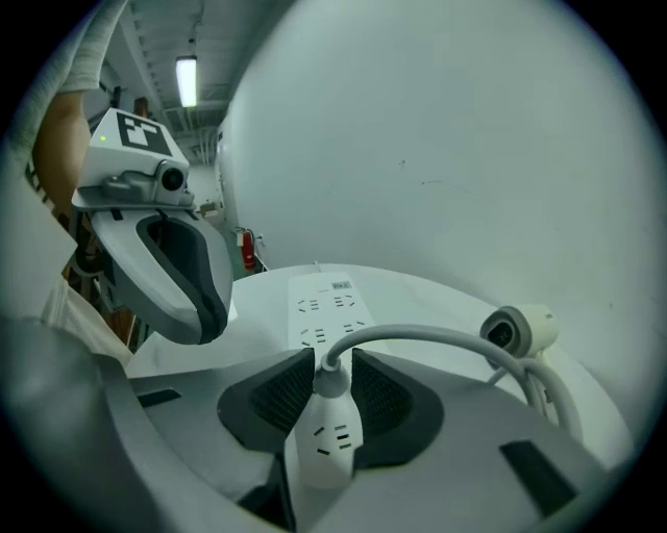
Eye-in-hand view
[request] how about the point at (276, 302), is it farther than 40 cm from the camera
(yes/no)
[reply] No
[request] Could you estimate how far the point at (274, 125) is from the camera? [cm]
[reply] 64.0 cm
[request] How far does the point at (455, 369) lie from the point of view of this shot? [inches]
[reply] 5.4 in
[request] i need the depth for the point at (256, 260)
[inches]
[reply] 55.8 in
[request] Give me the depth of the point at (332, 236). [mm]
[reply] 549 mm
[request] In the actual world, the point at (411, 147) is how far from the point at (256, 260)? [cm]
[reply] 147.1 cm
